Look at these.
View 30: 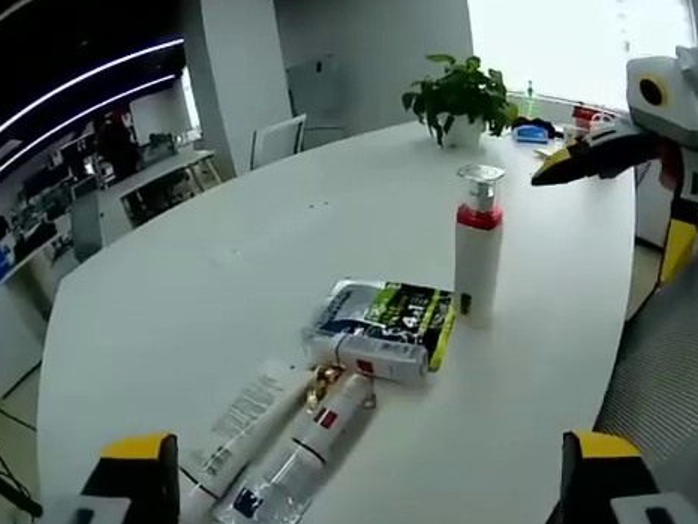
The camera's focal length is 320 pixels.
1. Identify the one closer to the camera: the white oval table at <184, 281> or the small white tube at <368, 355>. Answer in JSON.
{"result": "small white tube"}
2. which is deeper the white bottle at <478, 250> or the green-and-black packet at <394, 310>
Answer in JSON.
{"result": "green-and-black packet"}
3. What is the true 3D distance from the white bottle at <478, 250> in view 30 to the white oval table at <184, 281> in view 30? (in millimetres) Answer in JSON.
{"result_mm": 476}
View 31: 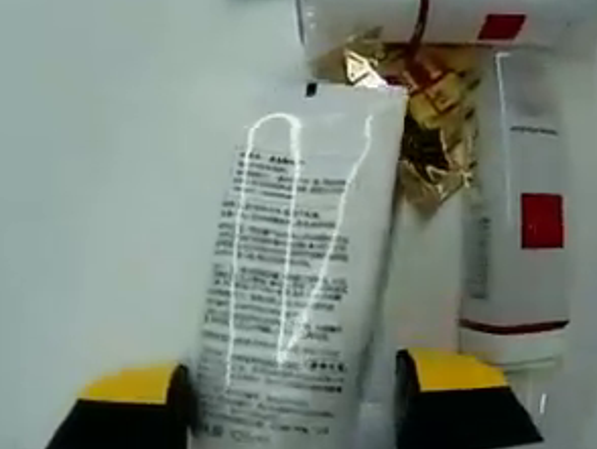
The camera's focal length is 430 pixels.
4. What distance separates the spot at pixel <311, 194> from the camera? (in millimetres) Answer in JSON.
{"result_mm": 119}
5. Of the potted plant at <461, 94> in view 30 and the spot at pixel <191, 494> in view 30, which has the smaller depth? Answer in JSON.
{"result": "spot at pixel <191, 494> in view 30"}
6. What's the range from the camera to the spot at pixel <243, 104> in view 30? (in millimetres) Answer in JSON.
{"result_mm": 2519}
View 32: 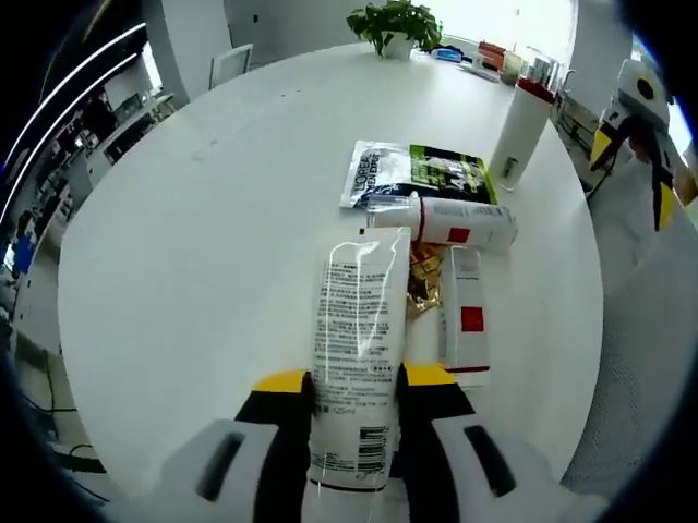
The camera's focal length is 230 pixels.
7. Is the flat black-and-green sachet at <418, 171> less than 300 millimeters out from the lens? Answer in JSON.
{"result": true}
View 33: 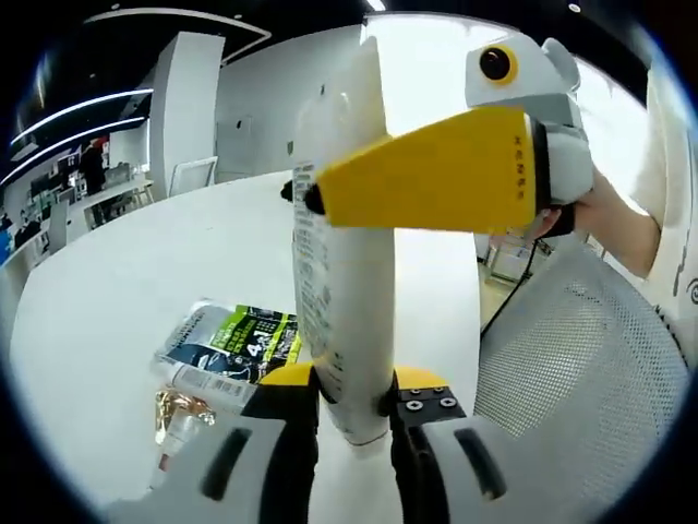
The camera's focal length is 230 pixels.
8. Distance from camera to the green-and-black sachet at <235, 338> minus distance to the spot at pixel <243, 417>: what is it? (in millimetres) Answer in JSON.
{"result_mm": 160}
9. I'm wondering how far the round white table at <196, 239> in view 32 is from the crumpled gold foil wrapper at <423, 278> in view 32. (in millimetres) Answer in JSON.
{"result_mm": 210}
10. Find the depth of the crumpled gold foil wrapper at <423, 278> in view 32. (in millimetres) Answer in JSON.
{"result_mm": 160}
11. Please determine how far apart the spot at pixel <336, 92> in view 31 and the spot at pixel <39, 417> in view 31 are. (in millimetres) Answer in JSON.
{"result_mm": 157}
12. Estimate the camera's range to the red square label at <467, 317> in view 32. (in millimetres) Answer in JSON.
{"result_mm": 118}
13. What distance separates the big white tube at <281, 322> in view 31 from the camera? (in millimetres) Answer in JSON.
{"result_mm": 110}
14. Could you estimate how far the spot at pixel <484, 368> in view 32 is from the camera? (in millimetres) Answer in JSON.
{"result_mm": 104}
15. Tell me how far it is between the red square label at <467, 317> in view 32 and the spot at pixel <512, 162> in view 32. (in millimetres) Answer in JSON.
{"result_mm": 178}
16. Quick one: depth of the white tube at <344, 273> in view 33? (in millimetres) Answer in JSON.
{"result_mm": 62}
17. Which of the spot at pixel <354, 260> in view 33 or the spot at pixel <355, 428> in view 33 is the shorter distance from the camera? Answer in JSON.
{"result": "spot at pixel <354, 260> in view 33"}
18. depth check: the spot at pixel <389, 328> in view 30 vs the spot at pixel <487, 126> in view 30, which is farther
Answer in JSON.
{"result": "spot at pixel <487, 126> in view 30"}
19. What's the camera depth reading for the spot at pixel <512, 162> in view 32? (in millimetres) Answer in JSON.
{"result_mm": 181}
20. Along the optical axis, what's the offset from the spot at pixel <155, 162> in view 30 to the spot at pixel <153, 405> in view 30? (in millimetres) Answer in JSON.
{"result_mm": -2702}
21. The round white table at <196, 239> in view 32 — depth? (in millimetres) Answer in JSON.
{"result_mm": 189}
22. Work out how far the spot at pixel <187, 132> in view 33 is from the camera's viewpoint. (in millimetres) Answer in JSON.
{"result_mm": 1823}
